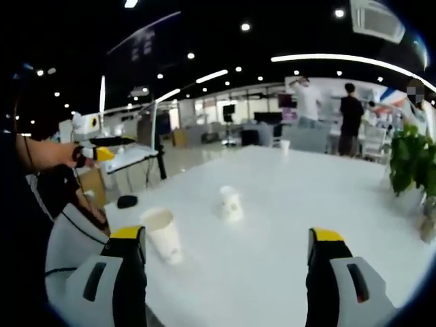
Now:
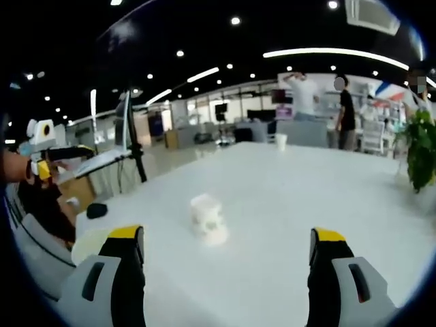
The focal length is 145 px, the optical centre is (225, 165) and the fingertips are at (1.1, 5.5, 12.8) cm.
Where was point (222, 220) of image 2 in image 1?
[235, 215]
